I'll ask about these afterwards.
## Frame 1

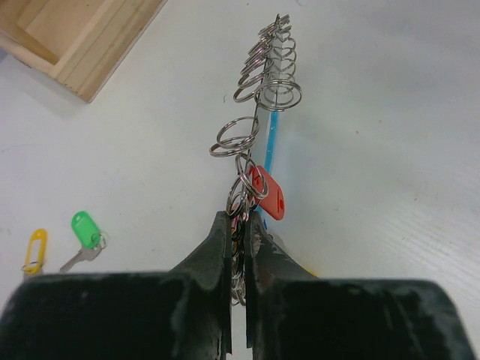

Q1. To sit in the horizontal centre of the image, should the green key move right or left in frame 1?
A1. right

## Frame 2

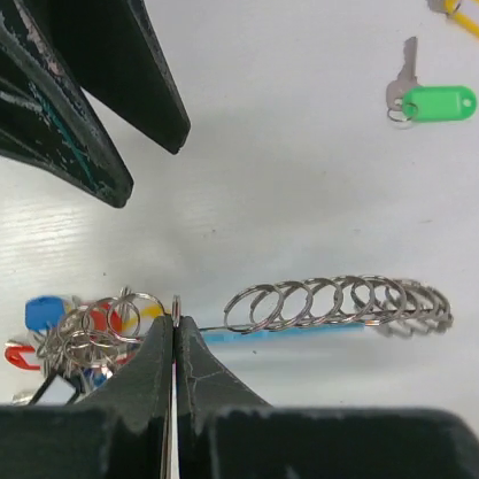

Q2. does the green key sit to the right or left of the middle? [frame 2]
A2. right

